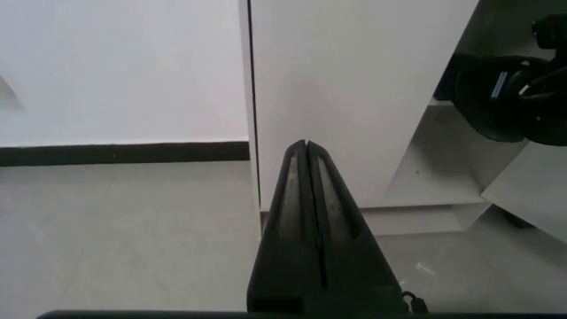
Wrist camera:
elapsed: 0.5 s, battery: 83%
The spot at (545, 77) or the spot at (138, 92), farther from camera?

spot at (138, 92)

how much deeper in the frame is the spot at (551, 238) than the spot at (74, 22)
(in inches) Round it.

6

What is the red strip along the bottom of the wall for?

The strip is black, not red; it looks like a baseboard.

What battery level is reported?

The reported battery level is 83%.

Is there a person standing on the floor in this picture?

No, nobody is visible.

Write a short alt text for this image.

Black gripper in front of a white cabinet on a pale floor

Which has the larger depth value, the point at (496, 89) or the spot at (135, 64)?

spot at (135, 64)

